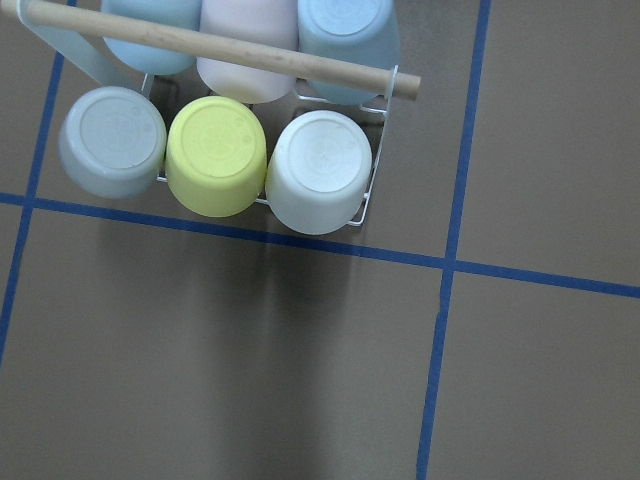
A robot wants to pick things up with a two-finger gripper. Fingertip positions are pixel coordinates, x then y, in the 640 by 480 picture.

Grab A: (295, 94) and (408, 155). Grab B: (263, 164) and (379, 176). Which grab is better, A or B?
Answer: B

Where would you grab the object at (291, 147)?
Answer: [[265, 151], [375, 204]]

